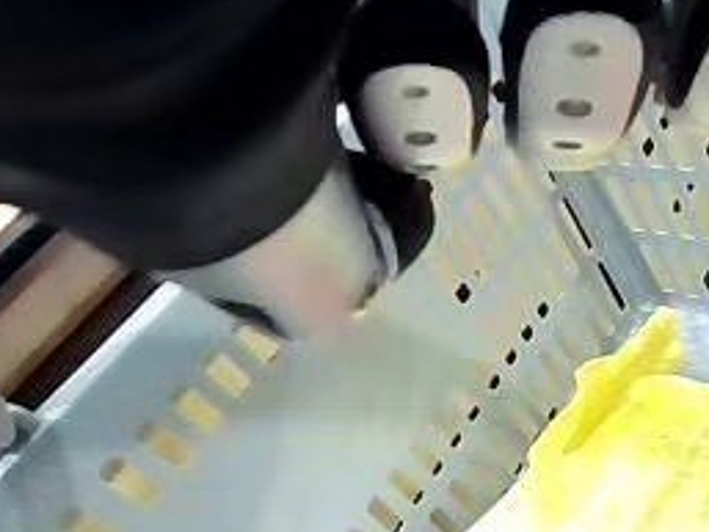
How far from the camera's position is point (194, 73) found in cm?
6.3

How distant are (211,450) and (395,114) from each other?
7.06 inches

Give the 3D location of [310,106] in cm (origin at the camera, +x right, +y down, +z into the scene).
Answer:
(-0.4, -1.4, 7.4)

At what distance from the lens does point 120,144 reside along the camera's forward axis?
67mm

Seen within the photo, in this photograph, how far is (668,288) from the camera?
14.98 inches

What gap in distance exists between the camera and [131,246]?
79mm

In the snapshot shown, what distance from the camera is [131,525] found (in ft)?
0.800

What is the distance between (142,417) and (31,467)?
2.9 centimetres

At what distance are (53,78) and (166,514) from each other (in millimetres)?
210

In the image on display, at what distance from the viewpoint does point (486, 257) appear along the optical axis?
321 mm

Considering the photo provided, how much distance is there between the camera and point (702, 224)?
0.341m

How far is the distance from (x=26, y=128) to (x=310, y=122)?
0.023 metres

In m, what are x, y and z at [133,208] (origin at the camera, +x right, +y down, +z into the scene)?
(-0.018, -0.005, 0.072)

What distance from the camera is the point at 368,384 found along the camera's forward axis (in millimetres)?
289

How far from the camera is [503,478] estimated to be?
34.3 centimetres

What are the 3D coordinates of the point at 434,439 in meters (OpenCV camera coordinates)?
(0.031, 0.065, 0.317)

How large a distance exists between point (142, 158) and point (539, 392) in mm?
297
